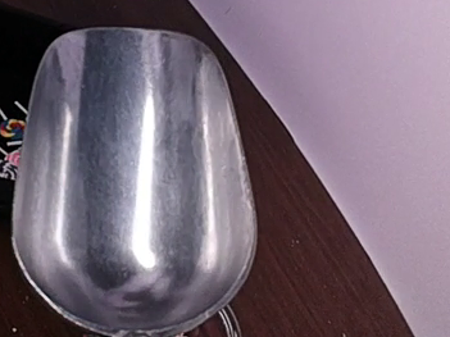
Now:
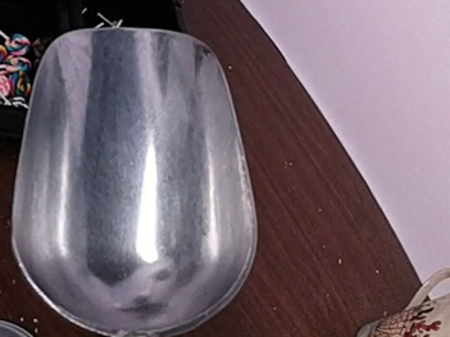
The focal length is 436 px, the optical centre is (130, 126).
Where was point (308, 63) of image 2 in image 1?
[315, 142]
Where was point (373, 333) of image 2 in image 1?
out of view
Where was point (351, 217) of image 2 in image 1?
[356, 292]
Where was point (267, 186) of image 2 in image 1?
[275, 265]
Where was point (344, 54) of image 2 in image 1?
[350, 133]
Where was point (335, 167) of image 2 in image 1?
[340, 244]
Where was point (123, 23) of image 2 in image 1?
hidden
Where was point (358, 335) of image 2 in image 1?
out of view
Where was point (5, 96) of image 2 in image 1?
hidden
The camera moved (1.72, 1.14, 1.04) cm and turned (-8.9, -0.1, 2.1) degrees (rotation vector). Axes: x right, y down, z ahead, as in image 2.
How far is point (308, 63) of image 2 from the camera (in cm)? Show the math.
Same point in image 1: (315, 142)
Lens distortion: too large to triangulate
Estimated depth ~ 62.0 cm
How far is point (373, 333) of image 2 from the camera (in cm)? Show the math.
Same point in image 1: out of view, so can't triangulate
Estimated depth ~ 39.8 cm
